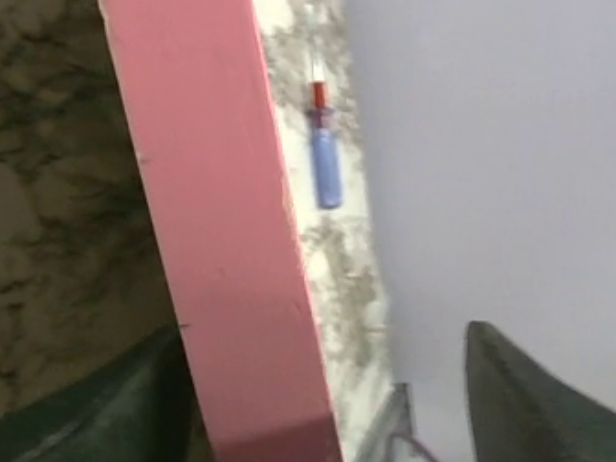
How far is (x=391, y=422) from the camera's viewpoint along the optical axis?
29.47 inches

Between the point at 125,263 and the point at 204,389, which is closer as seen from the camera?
the point at 204,389

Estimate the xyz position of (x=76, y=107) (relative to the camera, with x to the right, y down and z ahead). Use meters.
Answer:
(-0.089, -0.048, 0.285)

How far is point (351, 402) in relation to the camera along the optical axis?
62.3 cm

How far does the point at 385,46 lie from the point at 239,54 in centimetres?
70.3

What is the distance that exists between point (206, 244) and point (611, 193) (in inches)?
27.97

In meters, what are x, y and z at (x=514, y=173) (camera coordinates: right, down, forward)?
(0.222, -0.062, 0.760)

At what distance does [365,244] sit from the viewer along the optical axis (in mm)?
738

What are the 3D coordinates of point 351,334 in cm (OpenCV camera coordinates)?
(3.9, 9.2, 63.8)

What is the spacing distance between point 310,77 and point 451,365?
0.38 metres

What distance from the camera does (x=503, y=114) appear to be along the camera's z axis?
0.76 m

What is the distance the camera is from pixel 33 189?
25.7 cm

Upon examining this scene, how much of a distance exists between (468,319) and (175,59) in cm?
72.7

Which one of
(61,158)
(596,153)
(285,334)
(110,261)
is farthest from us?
(596,153)

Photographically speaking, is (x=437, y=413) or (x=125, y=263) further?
(x=437, y=413)

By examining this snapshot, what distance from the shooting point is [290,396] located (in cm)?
11.6

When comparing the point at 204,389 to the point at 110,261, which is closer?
the point at 204,389

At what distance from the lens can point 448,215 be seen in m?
0.78

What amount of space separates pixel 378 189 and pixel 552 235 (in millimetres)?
196

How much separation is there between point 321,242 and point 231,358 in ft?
1.56

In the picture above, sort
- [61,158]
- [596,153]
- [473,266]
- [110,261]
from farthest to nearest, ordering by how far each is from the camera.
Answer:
[473,266] > [596,153] > [110,261] > [61,158]

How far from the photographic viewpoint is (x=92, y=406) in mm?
98

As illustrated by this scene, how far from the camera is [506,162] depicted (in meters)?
0.76
